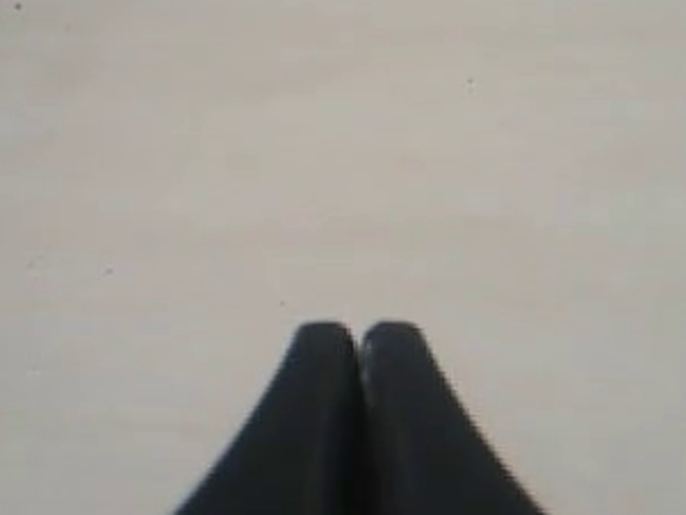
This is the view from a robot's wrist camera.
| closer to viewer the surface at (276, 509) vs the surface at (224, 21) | surface at (276, 509) |
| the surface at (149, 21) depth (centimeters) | 53.8 |
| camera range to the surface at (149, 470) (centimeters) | 33.6 |
